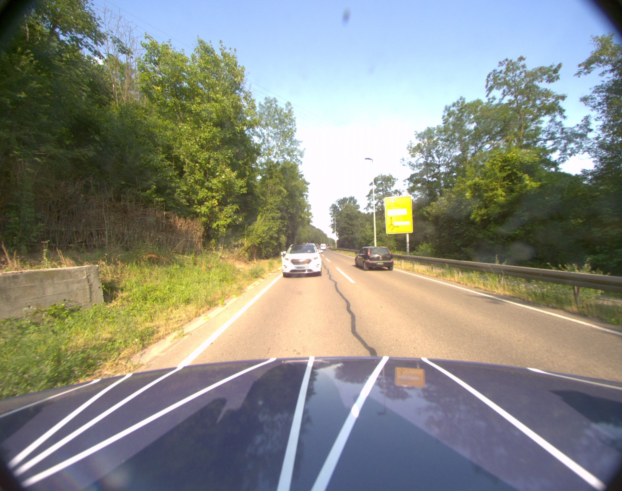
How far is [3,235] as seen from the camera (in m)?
4.54

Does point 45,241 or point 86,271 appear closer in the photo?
point 86,271

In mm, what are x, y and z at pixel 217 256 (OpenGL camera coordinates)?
(-6204, -551, -14340)

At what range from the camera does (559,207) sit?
9.67 metres

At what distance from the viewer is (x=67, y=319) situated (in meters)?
4.06

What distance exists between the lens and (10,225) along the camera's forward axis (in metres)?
4.55

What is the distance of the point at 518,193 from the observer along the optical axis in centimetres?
1071

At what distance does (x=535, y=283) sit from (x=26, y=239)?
12.4 metres

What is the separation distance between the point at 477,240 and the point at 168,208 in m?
16.3

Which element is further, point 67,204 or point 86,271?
point 67,204

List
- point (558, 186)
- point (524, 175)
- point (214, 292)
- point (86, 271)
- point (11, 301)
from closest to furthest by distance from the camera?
point (11, 301)
point (86, 271)
point (214, 292)
point (558, 186)
point (524, 175)

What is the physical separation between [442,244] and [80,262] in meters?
18.4

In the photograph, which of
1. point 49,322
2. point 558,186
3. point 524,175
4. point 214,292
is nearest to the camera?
point 49,322

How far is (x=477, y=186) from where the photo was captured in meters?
10.4

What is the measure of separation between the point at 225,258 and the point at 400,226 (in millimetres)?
15194

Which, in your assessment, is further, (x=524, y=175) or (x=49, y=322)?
(x=524, y=175)

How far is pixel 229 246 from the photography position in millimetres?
17859

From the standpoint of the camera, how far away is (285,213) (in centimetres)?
2945

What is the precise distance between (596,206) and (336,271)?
1123cm

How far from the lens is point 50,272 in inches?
165

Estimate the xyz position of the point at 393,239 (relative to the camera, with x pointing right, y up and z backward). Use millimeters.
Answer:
(12129, 1290, -32400)

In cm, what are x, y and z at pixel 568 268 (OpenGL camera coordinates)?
(1132, -92, -965)

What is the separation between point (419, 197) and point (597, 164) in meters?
15.9
